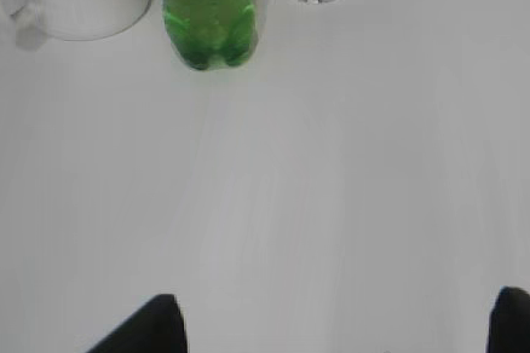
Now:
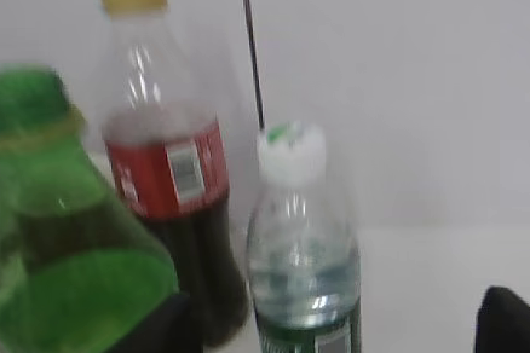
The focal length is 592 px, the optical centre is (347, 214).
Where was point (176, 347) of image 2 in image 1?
on the gripper
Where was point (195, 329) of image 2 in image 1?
on the gripper
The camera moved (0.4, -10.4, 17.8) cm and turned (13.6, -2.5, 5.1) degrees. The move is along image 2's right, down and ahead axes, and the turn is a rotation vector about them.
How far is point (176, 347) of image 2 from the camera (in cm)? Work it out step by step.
Same point in image 1: it moves with the camera, so can't triangulate
Depth ~ 10.4 cm
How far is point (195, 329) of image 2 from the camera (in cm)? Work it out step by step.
Same point in image 1: it moves with the camera, so can't triangulate
Depth ~ 11.6 cm
